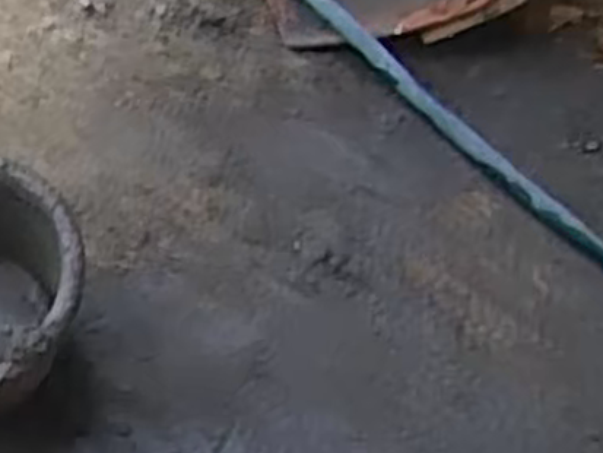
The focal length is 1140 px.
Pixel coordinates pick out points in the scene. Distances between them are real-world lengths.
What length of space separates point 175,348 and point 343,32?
0.395 meters

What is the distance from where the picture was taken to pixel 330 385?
3.539 ft

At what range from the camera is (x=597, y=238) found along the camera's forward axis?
1.173 m

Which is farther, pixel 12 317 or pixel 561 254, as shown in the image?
pixel 561 254

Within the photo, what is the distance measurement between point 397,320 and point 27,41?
523 mm

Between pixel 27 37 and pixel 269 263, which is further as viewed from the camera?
pixel 27 37

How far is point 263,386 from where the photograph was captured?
1.073 meters

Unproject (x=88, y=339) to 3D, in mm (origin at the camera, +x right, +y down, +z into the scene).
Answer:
(-205, 109, 1086)

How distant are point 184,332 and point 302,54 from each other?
0.346 metres

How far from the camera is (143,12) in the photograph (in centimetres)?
125.9

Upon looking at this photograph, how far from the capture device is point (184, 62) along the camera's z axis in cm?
123.9

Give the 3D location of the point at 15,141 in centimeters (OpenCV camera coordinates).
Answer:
(-30.8, -9.1, 119.9)

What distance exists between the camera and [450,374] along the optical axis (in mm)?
1097

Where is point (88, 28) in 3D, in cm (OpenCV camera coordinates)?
(-24.1, -22.4, 126.1)

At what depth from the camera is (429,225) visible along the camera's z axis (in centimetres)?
117.2

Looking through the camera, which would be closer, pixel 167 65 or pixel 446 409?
pixel 446 409

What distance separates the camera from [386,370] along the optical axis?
109.4 cm

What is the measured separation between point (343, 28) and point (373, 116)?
104 mm

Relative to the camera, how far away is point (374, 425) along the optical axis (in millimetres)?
1067

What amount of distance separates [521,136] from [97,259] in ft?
1.517

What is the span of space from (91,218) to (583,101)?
1.745 feet
